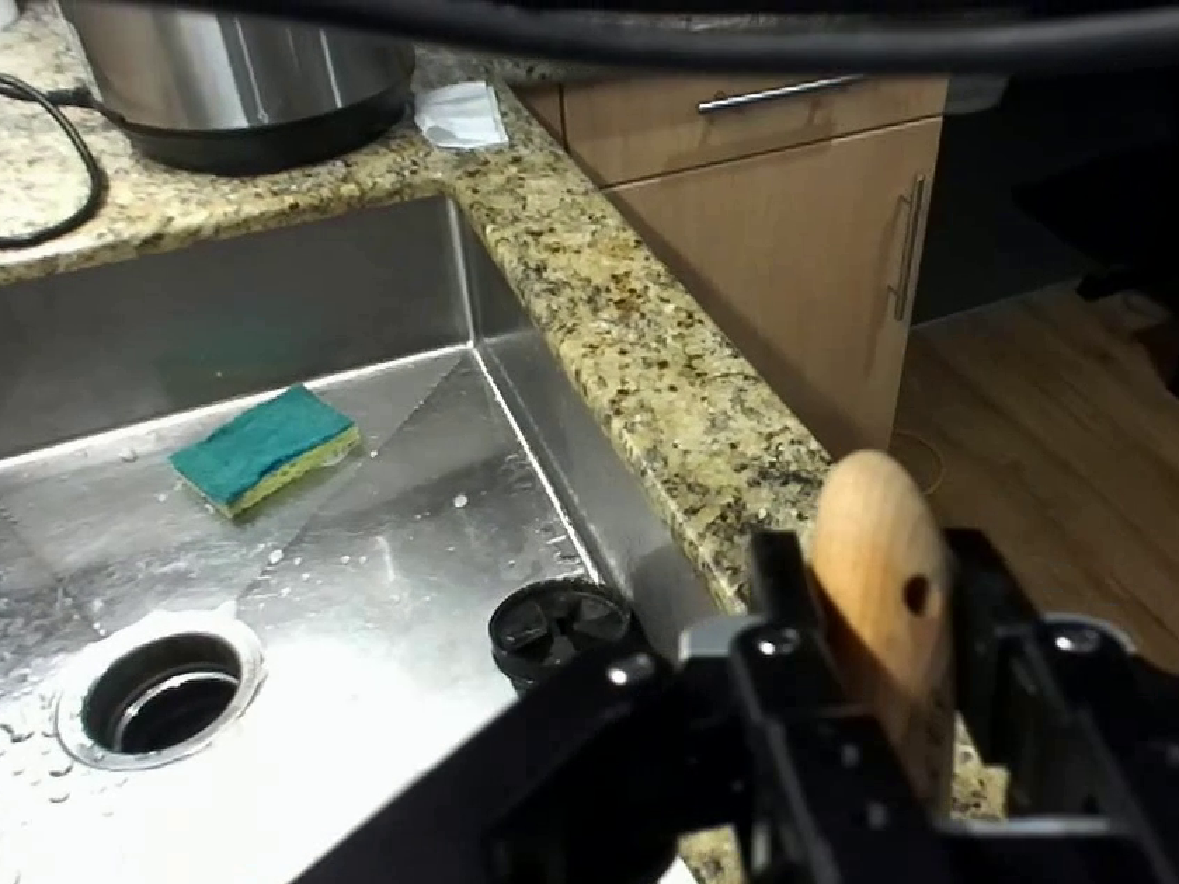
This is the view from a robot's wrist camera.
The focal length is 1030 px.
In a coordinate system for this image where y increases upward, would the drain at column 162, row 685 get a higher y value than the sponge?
no
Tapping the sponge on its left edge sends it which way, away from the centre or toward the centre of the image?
toward the centre
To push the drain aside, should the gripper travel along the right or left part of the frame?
left
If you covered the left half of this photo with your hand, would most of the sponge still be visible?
no
